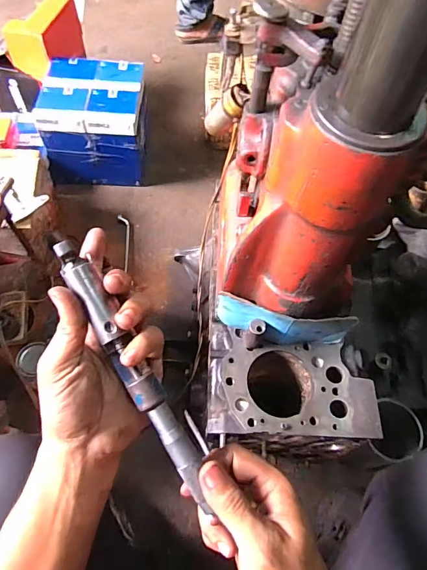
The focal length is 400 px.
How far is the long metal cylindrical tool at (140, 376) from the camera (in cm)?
27.7
